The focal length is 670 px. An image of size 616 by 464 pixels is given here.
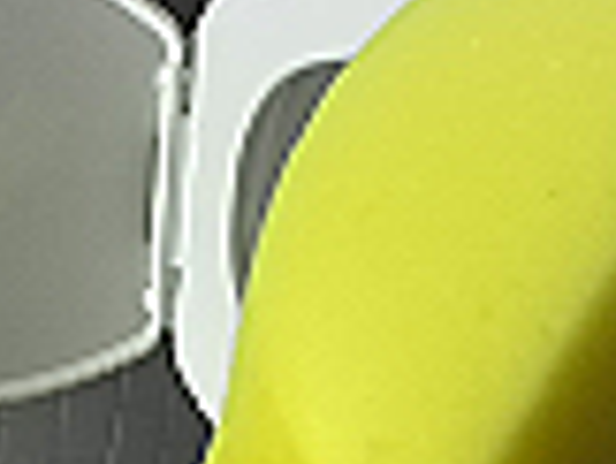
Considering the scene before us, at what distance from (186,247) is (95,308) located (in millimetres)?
94

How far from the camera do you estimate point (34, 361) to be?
53.9cm

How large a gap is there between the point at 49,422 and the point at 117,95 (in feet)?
1.731

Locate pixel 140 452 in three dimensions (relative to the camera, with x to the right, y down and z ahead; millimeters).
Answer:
(-252, 332, 975)

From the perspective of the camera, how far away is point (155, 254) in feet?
1.866

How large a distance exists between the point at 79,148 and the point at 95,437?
21.13 inches

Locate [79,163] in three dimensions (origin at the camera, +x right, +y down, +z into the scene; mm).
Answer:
(-185, -55, 544)

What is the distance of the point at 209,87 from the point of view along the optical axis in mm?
534

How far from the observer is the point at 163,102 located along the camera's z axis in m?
0.560

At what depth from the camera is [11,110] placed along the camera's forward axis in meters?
0.515

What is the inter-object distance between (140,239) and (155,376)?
1.463 ft

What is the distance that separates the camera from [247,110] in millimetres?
508

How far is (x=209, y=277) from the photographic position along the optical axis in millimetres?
542

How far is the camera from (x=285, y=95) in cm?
49.9

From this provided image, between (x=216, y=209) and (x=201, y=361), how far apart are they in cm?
12.5

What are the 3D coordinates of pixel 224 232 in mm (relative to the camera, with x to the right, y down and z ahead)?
(-67, 1, 532)

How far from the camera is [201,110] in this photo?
1.784ft

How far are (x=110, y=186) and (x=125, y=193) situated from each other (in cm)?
1.4
